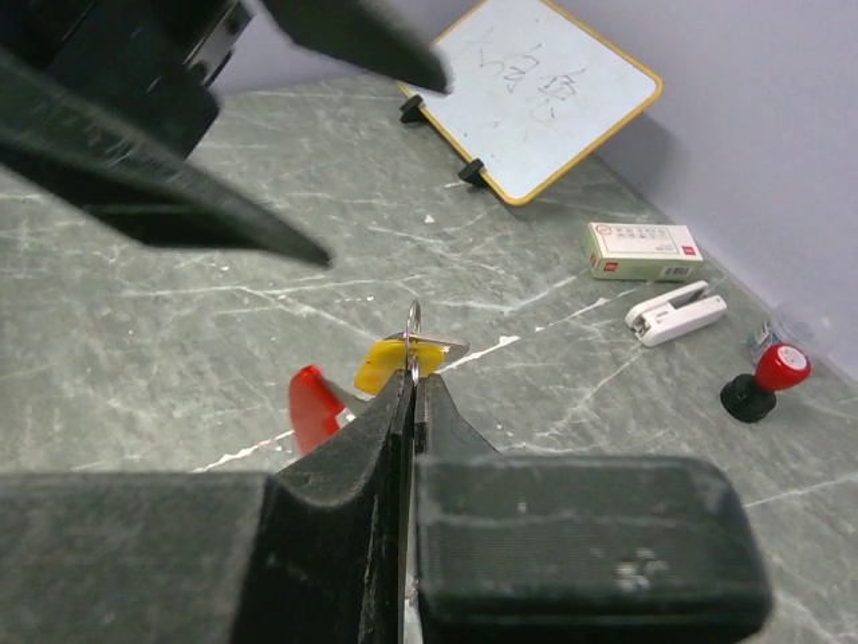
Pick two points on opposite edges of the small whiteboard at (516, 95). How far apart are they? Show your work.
Real size ≈ 21.3 cm
Edges: (457, 150), (589, 30)
Size in pixels = √((589 - 457)² + (150 - 30)²) = 178 px
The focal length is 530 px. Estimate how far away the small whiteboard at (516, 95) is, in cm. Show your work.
Depth = focal length · real size / size in pixels = 530 · 21.3 / 178 = 63.4 cm
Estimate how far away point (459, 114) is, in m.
0.659
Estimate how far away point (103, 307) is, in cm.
46.4
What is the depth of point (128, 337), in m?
0.448
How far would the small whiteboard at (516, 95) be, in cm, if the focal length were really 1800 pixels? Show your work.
Depth = focal length · real size / size in pixels = 1800 · 21.3 / 178 = 215.4 cm
